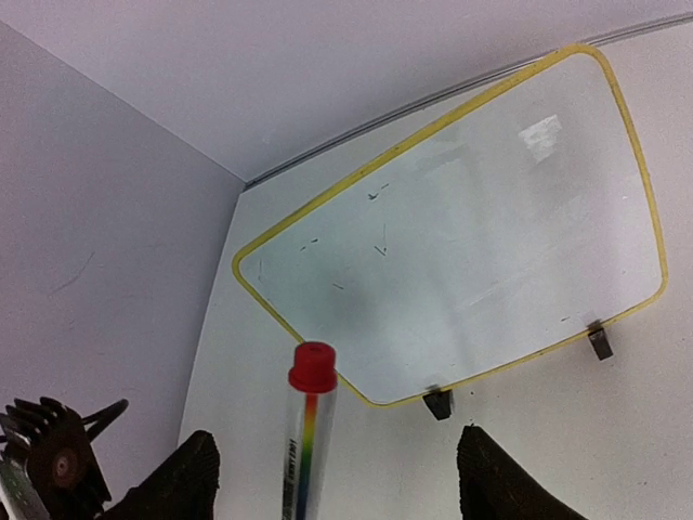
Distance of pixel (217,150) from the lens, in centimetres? Depth: 77.2 cm.
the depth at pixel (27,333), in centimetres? The depth is 46.6 cm.
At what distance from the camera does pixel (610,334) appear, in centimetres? Roughly 25.8 cm from the viewpoint.
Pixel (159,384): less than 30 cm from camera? no
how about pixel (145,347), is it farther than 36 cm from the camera yes
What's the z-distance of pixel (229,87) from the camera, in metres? About 0.605 m from the camera.
